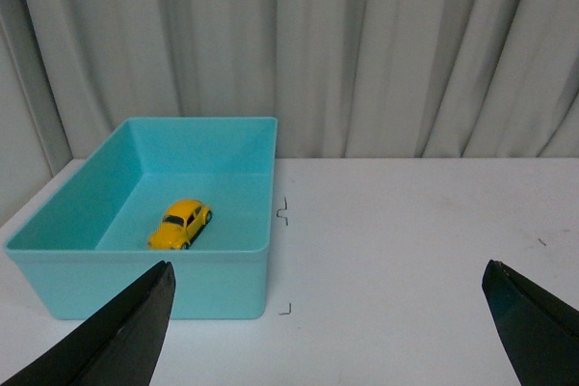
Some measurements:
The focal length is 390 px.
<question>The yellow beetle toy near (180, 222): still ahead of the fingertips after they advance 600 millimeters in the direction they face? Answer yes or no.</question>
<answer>no</answer>
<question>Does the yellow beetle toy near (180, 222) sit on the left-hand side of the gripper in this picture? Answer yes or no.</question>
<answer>yes</answer>
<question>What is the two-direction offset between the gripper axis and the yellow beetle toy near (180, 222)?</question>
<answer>left by 137 millimeters / down by 201 millimeters</answer>
